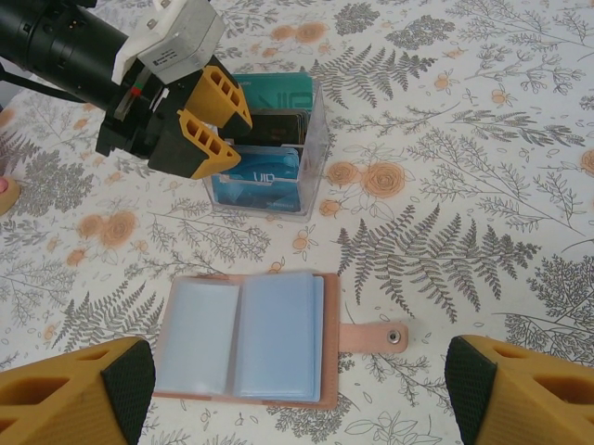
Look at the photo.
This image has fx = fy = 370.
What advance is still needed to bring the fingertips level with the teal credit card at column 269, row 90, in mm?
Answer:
299 mm in the pointing direction.
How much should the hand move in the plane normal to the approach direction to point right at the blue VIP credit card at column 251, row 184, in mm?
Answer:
Go 45 mm to the left and 50 mm down.
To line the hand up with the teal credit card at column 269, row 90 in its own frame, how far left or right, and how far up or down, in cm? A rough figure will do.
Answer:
The in-plane displacement from the gripper axis to the teal credit card at column 269, row 90 amounts to 3 cm to the left and 3 cm up.
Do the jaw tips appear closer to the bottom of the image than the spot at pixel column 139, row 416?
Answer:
No.
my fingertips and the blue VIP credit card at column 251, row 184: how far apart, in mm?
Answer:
Looks like 266 mm.
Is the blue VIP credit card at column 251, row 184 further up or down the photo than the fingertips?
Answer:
In the photo, the blue VIP credit card at column 251, row 184 appears further up.
